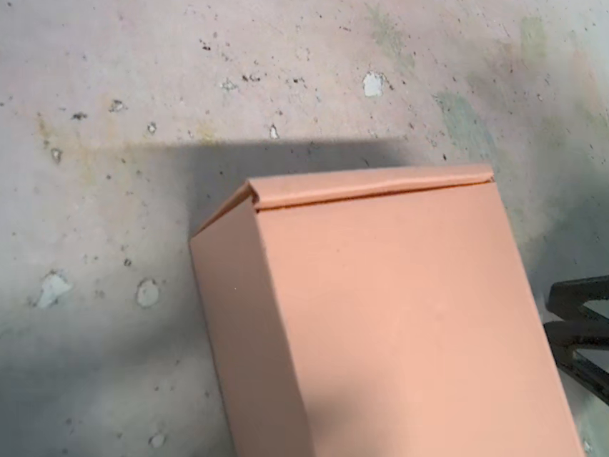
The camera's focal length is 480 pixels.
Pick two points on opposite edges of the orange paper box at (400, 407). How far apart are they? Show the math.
Real span ≈ 10.5 cm
Opposite edges: (235, 445), (555, 372)
Span in the image = √((555 - 235)² + (445 - 372)²) = 328 px
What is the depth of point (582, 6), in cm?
39.6
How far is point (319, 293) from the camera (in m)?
0.119
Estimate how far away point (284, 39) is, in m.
0.192
